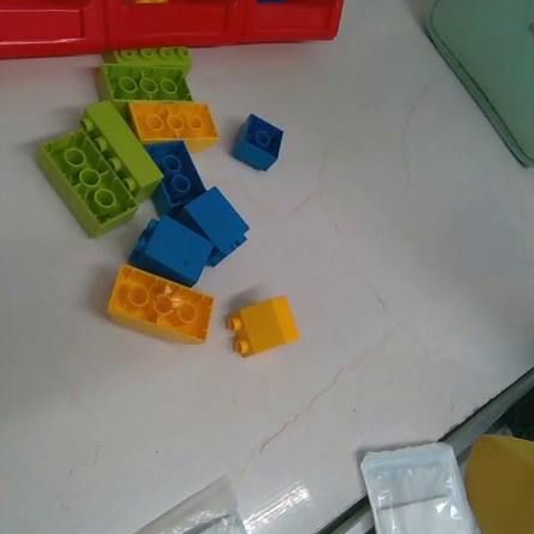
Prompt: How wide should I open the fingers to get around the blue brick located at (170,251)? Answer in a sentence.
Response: The blue brick located at (170,251) is approximately 4.5 cm in width.

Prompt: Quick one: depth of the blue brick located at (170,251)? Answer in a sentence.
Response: The photo places the blue brick located at (170,251) at a depth of 29.3 cm.

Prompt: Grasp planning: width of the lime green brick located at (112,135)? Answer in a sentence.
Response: The lime green brick located at (112,135) has a width of 2.4 cm.

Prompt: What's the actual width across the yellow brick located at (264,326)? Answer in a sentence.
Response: The yellow brick located at (264,326) measures 4.0 cm across.

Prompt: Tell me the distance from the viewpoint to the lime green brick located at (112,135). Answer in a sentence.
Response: From where the picture was taken, the lime green brick located at (112,135) is about 30.1 cm away.

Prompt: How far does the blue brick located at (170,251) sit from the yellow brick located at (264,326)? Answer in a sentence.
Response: Between the yellow brick located at (264,326) and the blue brick located at (170,251), the distance is 7.9 cm.

